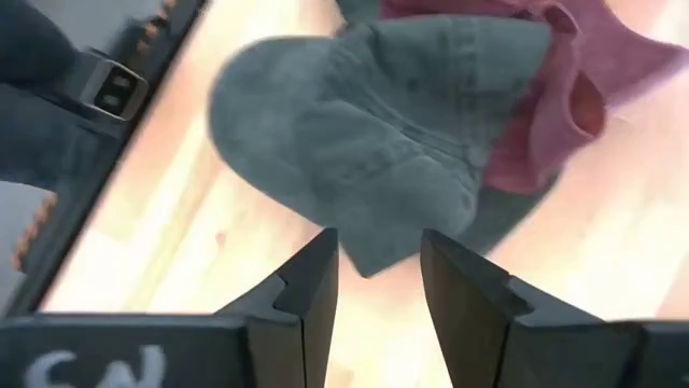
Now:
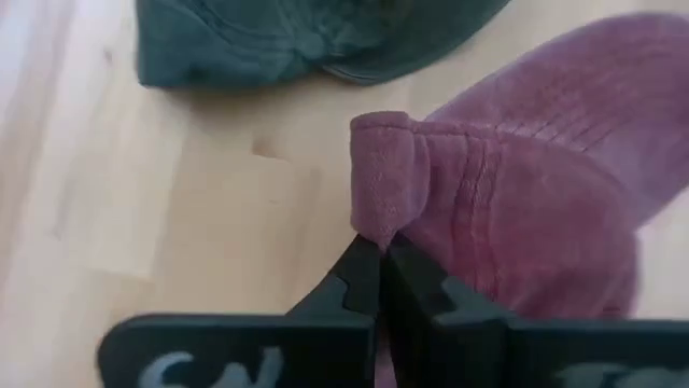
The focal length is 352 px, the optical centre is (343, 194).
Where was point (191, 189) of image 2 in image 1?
hidden
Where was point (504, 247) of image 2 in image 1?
out of view
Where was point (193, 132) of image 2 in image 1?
hidden
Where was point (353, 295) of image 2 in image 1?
on the gripper
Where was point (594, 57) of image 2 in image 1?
out of view
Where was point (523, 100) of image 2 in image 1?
out of view
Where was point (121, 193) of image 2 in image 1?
hidden
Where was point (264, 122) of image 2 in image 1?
hidden
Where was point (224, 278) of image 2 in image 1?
out of view
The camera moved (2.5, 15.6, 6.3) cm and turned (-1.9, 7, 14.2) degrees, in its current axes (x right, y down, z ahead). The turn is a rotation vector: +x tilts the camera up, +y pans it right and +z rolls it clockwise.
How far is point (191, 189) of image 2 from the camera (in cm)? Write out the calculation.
Same point in image 1: hidden, so can't triangulate
Depth by eye ≈ 22.8 cm
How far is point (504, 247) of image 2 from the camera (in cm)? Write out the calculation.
Same point in image 1: out of view, so can't triangulate
Depth by eye ≈ 14.6 cm
